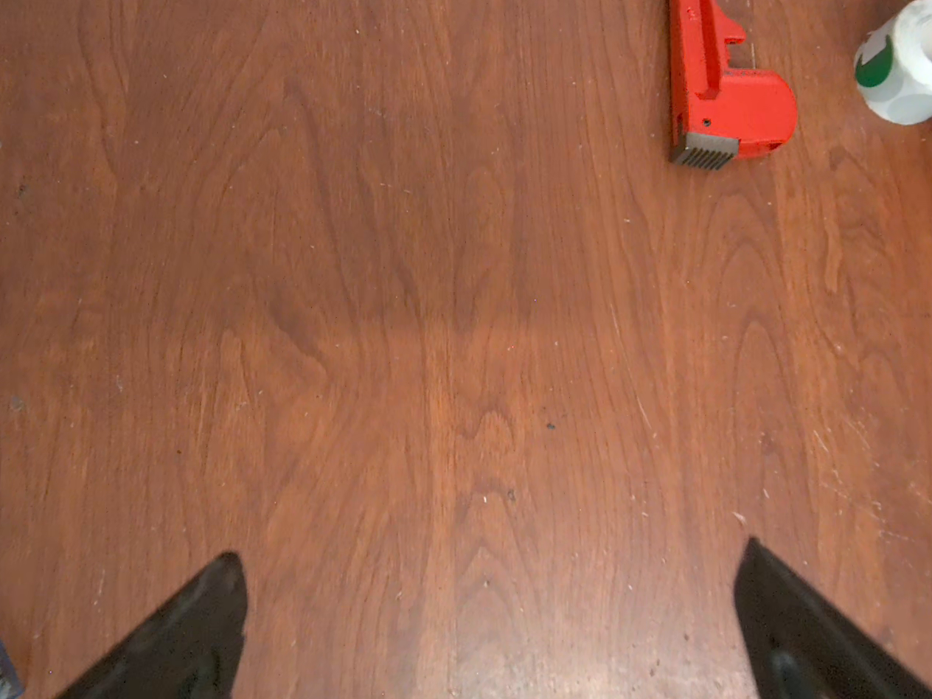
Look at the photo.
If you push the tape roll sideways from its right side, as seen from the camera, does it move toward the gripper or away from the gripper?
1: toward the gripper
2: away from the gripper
1
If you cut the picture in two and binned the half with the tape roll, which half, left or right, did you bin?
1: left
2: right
2
